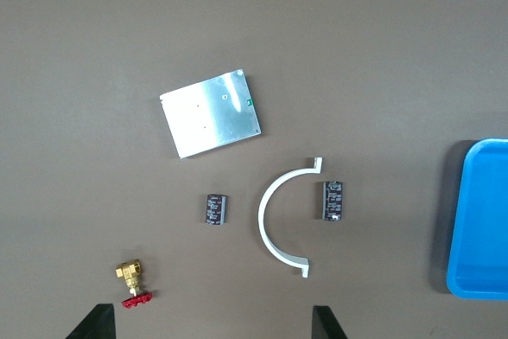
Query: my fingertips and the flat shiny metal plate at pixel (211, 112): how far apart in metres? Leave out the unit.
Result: 0.388
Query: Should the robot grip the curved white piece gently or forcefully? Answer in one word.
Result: Gently
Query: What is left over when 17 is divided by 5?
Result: A remainder of 2
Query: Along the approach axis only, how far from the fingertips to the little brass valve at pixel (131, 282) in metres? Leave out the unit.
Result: 0.394
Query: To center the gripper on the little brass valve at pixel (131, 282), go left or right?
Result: left
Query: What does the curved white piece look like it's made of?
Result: It looks like it is made of white plastic.
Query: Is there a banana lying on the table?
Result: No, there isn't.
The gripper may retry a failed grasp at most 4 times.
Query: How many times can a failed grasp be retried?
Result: At most 4 times
